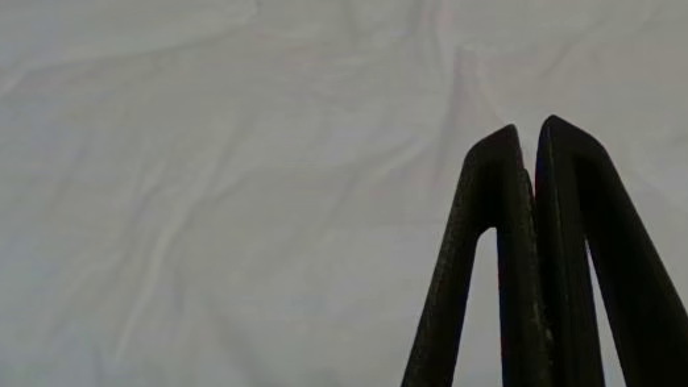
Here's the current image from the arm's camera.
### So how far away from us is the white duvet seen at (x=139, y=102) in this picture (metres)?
Approximately 0.580 m

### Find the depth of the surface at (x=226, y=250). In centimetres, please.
Approximately 47.2 cm

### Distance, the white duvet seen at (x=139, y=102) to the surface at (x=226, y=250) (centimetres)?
Approximately 15.7 cm

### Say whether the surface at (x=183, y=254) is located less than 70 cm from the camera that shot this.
Yep

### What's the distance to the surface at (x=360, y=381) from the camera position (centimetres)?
Approximately 41.1 cm

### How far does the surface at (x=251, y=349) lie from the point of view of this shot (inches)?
Approximately 16.9 in

